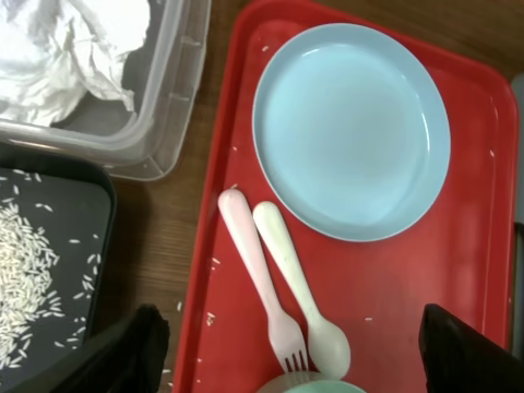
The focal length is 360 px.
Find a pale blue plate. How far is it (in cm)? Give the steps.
Pixel: (350, 123)
Edge pixels: (352, 25), (352, 240)
Apparent span = 240 - 25 = 215 px
Physical span ≈ 18.5 cm
Depth = focal length * physical span / apparent span = 360 * 18.5 / 215 = 31.0 cm
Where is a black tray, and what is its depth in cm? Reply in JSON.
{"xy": [73, 189], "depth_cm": 24.5}
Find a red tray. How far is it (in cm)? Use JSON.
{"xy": [442, 265], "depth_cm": 33.4}
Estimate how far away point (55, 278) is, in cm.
23.7
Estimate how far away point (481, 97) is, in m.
0.367
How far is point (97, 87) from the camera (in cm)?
23.3
